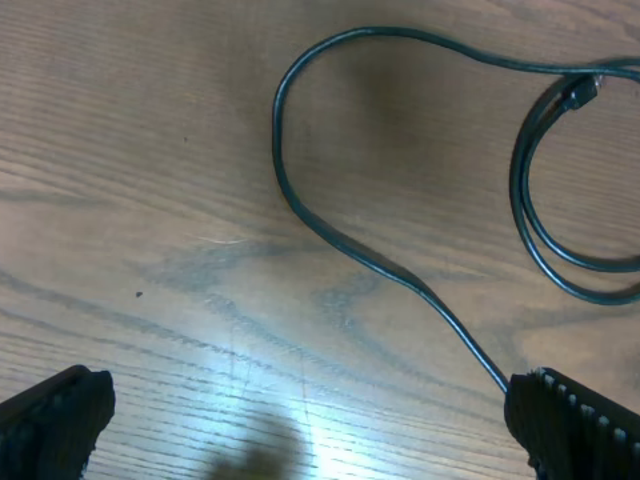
**Question:** What planar nudge makes the fingers point straight at the small plug near 582,91? Give it in cm. Digits only. Positive means right and up.
**Answer:** [18.2, 3.5]

**Question:** how far forward must the claw go to be level with the small plug near 582,91
Give it in cm. Digits only.
**Answer:** 23.5

